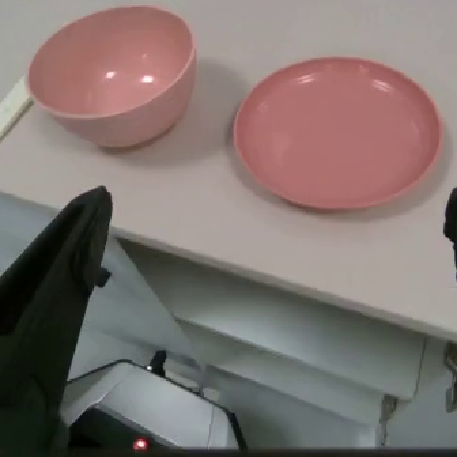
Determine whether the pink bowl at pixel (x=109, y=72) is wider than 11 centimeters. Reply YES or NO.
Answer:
YES
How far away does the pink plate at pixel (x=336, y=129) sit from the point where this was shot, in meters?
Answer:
0.388 meters
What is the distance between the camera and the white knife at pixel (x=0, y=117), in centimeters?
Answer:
44.1 centimeters
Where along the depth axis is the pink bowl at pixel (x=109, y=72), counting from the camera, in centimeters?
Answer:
42.8 centimeters
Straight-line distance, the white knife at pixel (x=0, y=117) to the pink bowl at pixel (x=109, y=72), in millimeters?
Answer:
121 millimeters
